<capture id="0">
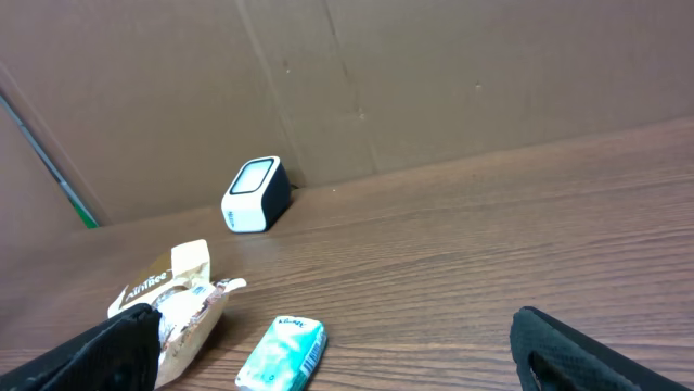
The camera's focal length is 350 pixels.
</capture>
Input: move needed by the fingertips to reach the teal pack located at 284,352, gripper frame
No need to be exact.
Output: Left by 0.05 m, down by 0.18 m, forward by 0.15 m.
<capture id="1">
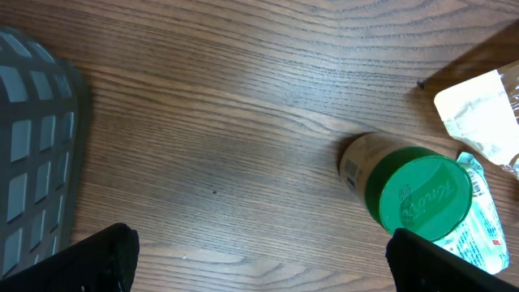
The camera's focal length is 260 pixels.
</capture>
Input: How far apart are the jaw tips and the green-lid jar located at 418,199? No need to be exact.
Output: 0.14 m.
